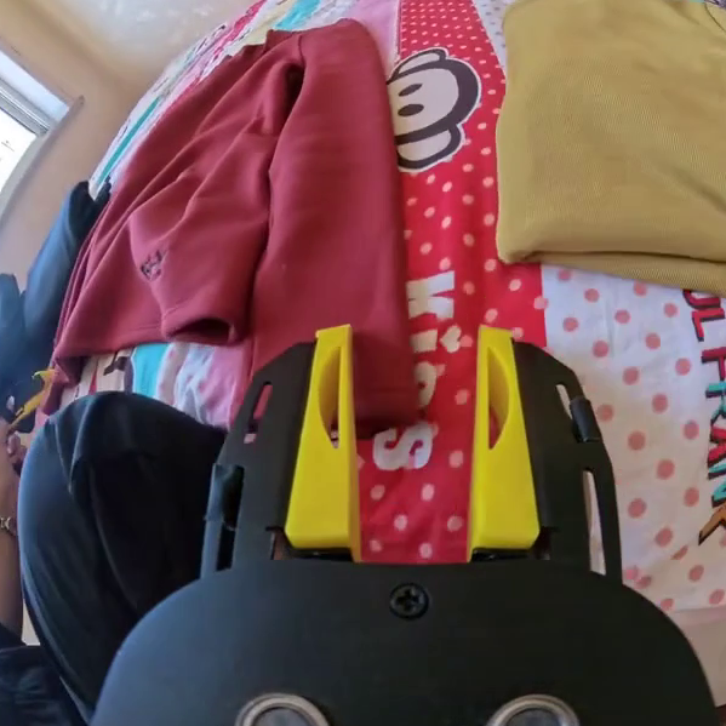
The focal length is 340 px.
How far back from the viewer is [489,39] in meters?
0.241

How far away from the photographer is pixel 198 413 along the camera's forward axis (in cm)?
25.1

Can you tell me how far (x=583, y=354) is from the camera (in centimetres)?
14.7

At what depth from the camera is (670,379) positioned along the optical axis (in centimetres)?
12.2

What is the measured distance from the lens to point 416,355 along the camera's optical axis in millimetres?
188

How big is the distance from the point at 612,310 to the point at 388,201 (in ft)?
0.535

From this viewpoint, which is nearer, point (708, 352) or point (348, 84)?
point (708, 352)

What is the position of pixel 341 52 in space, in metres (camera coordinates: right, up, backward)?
(-0.040, 0.366, -0.302)

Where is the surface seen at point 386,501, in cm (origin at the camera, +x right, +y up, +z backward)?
(1.1, -7.4, -17.5)

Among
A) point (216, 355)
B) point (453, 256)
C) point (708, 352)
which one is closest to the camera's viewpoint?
point (708, 352)

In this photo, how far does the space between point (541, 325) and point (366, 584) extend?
0.155m

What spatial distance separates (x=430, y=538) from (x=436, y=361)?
9.4 centimetres

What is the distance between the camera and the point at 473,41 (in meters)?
0.251

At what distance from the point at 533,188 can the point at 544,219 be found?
0.021 metres

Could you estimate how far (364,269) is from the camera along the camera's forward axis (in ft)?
0.692

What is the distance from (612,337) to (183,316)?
26.9 cm

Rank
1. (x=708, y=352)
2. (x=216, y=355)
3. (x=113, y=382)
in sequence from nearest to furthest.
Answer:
(x=708, y=352) < (x=216, y=355) < (x=113, y=382)

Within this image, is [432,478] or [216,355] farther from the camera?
[216,355]

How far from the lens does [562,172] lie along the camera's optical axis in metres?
0.143

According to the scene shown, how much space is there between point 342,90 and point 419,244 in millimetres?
214

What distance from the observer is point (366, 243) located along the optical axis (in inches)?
8.52

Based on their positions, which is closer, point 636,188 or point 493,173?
point 636,188

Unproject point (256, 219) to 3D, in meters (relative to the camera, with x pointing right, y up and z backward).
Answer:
(-0.089, 0.113, -0.254)
